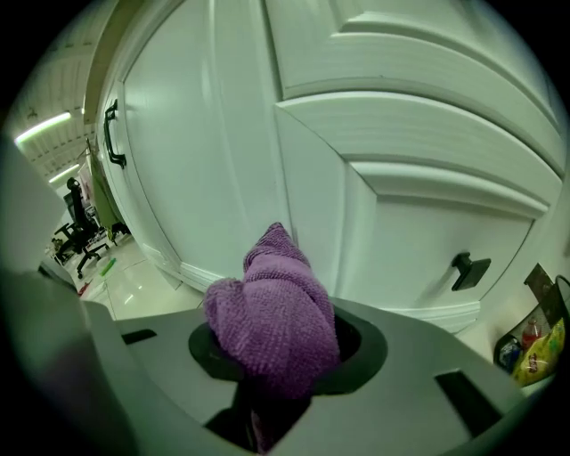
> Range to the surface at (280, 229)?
about 86 mm
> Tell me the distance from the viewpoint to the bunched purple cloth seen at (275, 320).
about 36 mm
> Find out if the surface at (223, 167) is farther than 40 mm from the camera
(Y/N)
Y
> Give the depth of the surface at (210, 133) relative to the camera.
about 73 mm
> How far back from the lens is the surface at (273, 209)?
about 86 mm
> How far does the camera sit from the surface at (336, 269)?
about 95 mm
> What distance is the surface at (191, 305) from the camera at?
about 409 mm
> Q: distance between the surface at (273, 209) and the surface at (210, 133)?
about 69 mm
